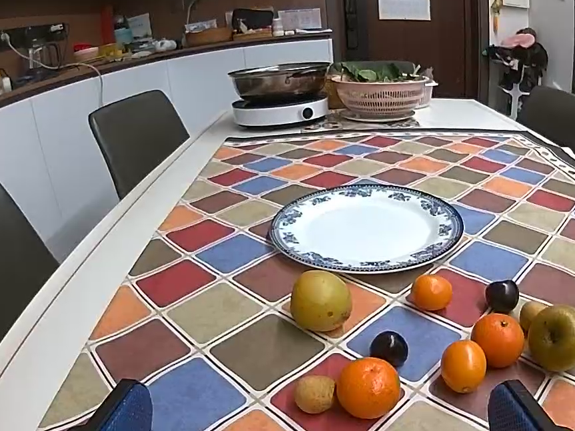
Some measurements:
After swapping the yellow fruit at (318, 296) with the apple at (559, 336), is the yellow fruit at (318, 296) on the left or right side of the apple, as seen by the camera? Right
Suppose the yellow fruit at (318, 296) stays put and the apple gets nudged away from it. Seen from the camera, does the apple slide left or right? Right
